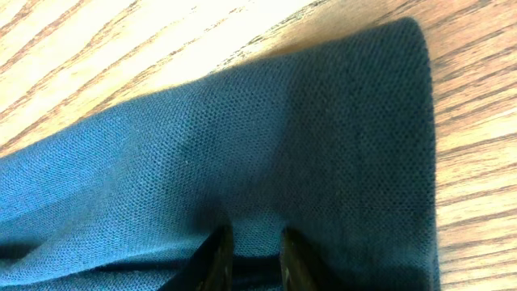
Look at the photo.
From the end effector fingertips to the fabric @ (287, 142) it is 41 mm.
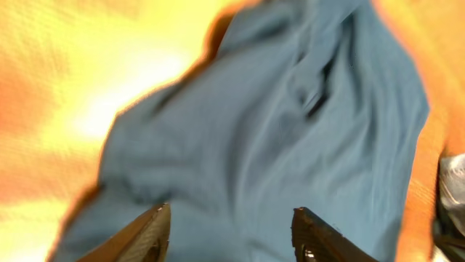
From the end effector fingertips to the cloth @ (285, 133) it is 251 mm.
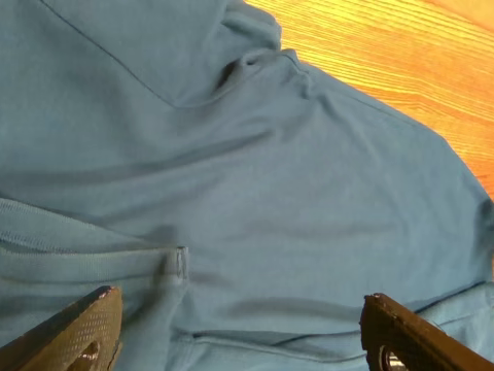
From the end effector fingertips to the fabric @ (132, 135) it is 204 mm.
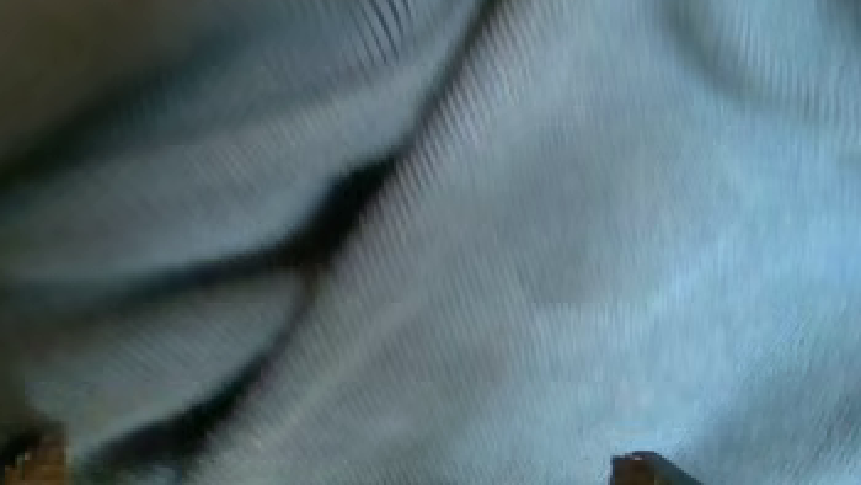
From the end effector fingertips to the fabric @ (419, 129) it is 59 mm.
